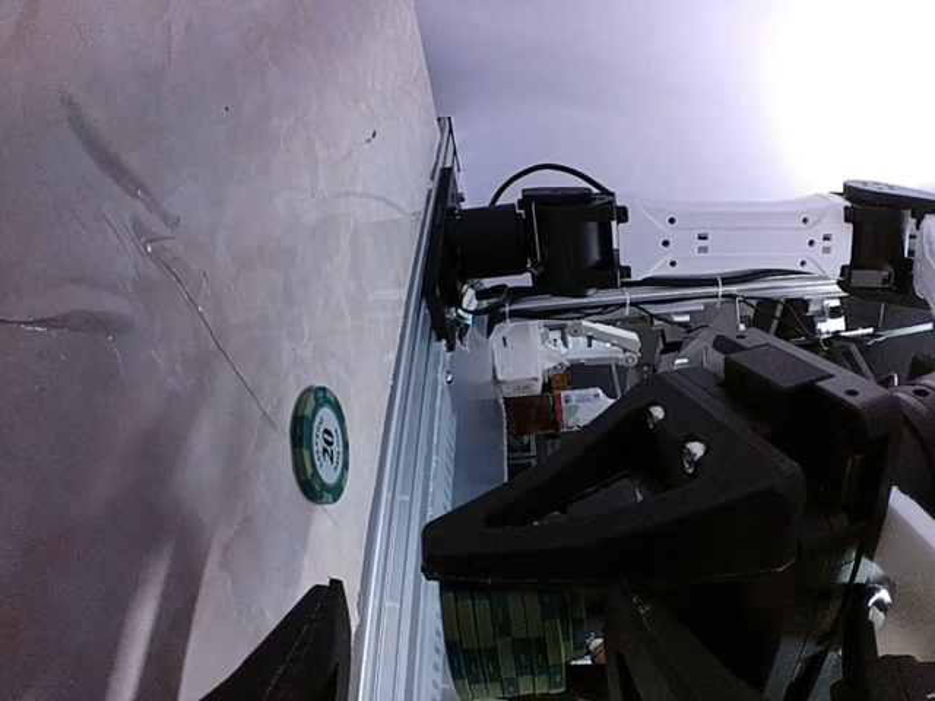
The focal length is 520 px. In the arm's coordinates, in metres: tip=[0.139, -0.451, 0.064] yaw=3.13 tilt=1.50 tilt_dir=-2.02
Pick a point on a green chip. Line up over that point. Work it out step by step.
Green chip: pixel (319, 427)
Where the gripper would land: (475, 607)
Gap right in the picture ≈ 0.027 m (measured in the arm's xy plane; from this camera angle, the point appears left of the landing spot)
Gap up in the picture ≈ 0.063 m
Picture right, in the arm's axes = (cos(yaw), sin(yaw)) = (cos(3.13), sin(3.13)) = (-1.000, 0.012)
Picture up, in the arm's axes = (-sin(yaw), cos(yaw)) = (-0.012, -1.000)
Move = gap right × picture right + gap up × picture up = 0.027 × (-1.000, 0.012) + 0.063 × (-0.012, -1.000) = (-0.028, -0.063) m
Target = tip + move = (0.139, -0.451) + (-0.028, -0.063) = (0.111, -0.514) m
Distance to move = √((-0.028)² + (-0.063)²) = 0.069 m
Lined up already (within 0.02 m)? 0.069 ≥ 0.02, so no
